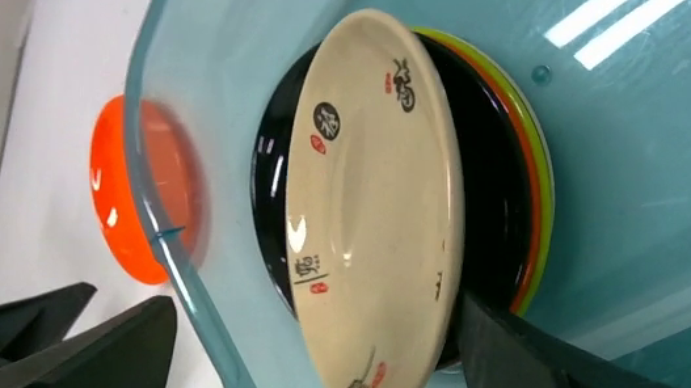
Q1. With the camera held level facing north, which way from centre lies the teal plastic bin @ (614,20), west or east?
A1. east

Q2. If the camera had to face away from the teal plastic bin @ (614,20), which way would it rotate, right or left?
A2. left

